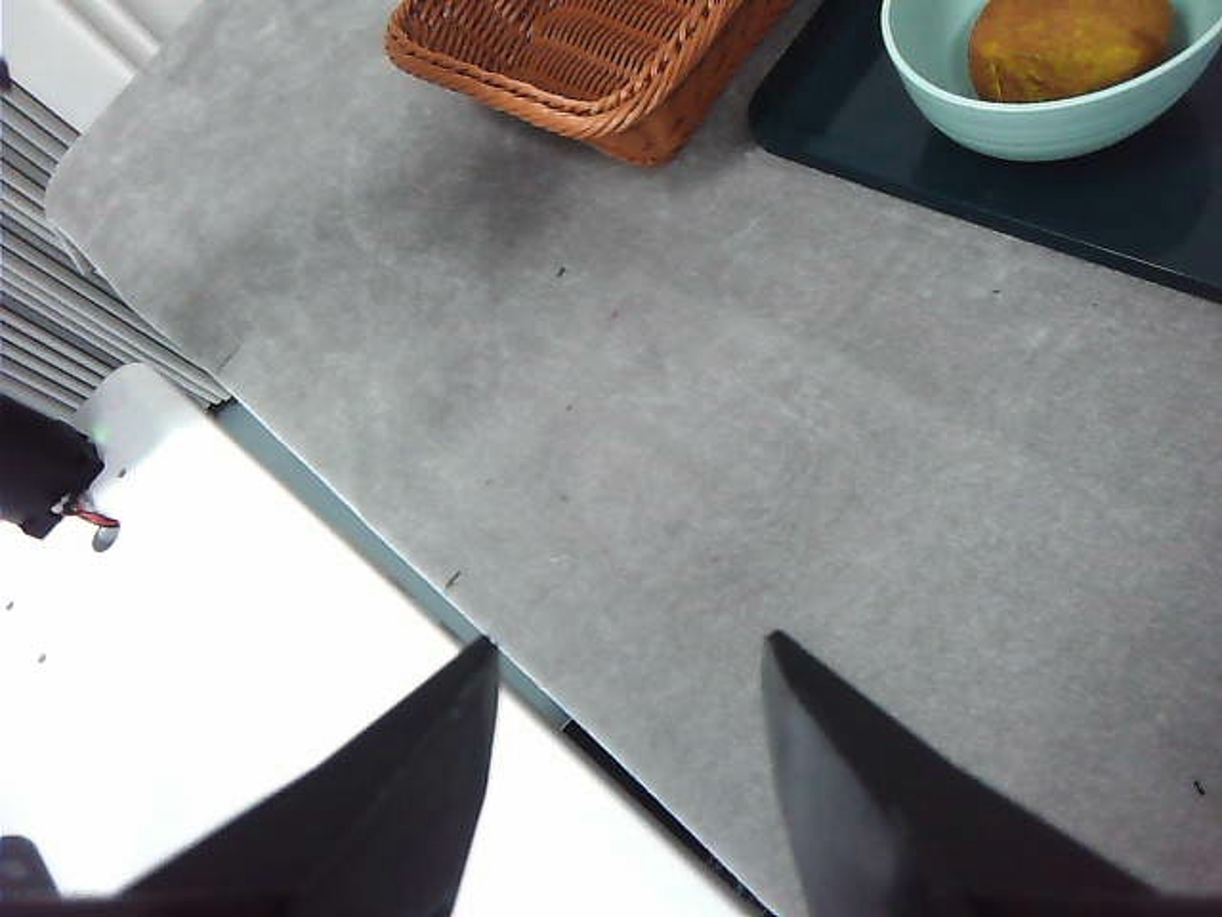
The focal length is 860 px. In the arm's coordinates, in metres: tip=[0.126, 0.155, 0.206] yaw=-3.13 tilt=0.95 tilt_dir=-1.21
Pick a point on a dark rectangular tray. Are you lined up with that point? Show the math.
Dark rectangular tray: at (1135, 209)
Spot straight below the gripper: (879, 811)
Error right in the picture ≈ 0.120 m
Error up in the picture ≈ 0.201 m
Picture right, in the arm's axes = (cos(yaw), sin(yaw)) = (cos(-3.13), sin(-3.13)) = (-1.000, -0.012)
Picture up, in the arm's axes = (-sin(yaw), cos(yaw)) = (0.012, -1.000)
Move = error right · picture right + error up · picture up = 0.120 · (-1.000, -0.012) + 0.201 · (0.012, -1.000) = (-0.118, -0.202) m
New position = tip + move = (0.126, 0.155) + (-0.118, -0.202) = (0.008, -0.047) m
Length of the move = √((-0.118)² + (-0.202)²) = 0.234 m
Lined up (within 0.02 m)? 0.234 ≥ 0.02, so no
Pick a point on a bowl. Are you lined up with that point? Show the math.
Bowl: at (927, 33)
Spot straight below the gripper: (879, 811)
Error right in the picture ≈ 0.064 m
Error up in the picture ≈ 0.279 m
Picture right, in the arm's axes = (cos(yaw), sin(yaw)) = (cos(-3.13), sin(-3.13)) = (-1.000, -0.012)
Picture up, in the arm's axes = (-sin(yaw), cos(yaw)) = (0.012, -1.000)
Move = error right · picture right + error up · picture up = 0.064 · (-1.000, -0.012) + 0.279 · (0.012, -1.000) = (-0.061, -0.280) m
New position = tip + move = (0.126, 0.155) + (-0.061, -0.280) = (0.065, -0.125) m
Length of the move = √((-0.061)² + (-0.280)²) = 0.287 m
Lined up (within 0.02 m)? 0.287 ≥ 0.02, so no
